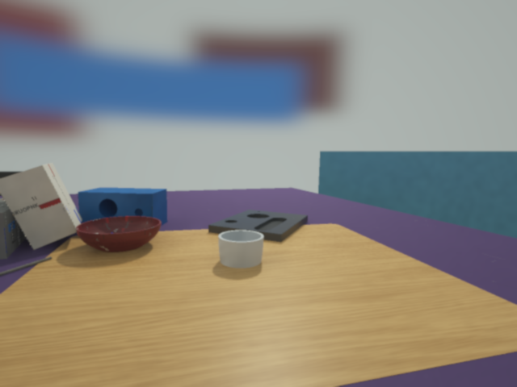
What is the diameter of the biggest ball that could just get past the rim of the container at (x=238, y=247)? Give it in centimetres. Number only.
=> 4.2
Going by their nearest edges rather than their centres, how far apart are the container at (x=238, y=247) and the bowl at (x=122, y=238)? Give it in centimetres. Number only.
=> 8.1
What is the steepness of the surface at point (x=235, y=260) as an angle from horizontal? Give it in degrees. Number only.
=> 84
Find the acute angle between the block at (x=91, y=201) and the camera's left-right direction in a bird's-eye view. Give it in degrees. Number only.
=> 3
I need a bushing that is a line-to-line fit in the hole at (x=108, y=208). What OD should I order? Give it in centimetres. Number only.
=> 2.7
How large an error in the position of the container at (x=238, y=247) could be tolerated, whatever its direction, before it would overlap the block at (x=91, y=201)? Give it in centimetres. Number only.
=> 14.9
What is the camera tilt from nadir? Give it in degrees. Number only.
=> 83
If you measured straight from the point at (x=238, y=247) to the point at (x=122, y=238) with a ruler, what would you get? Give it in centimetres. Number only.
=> 12.6
